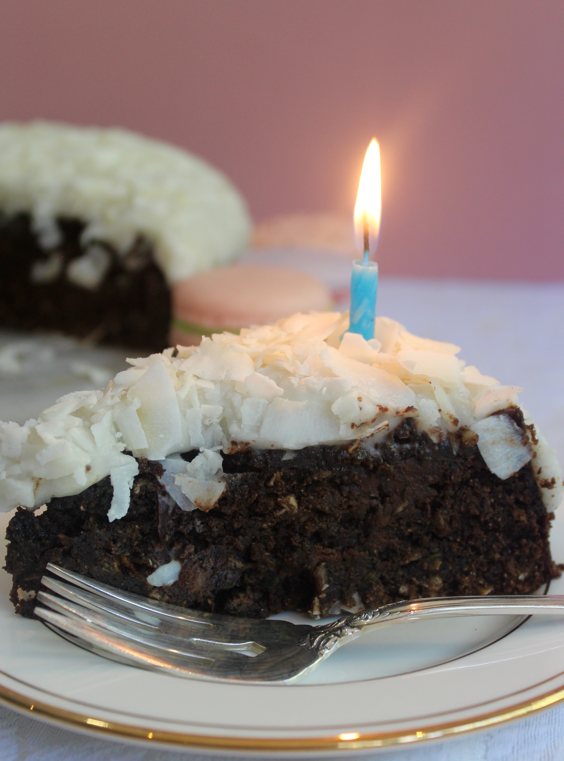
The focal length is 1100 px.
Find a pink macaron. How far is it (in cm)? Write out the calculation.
Location: (242, 299)
Edges: (173, 311), (325, 285)
Apparent size = sqrt((325 - 173)^2 + (311 - 285)^2) = 154 px
True size ≈ 4.7 cm
Depth = focal length * true size / apparent size = 1100 * 4.7 / 154 = 33.6 cm
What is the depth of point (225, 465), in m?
0.182
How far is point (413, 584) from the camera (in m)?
0.192
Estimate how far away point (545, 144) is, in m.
0.444
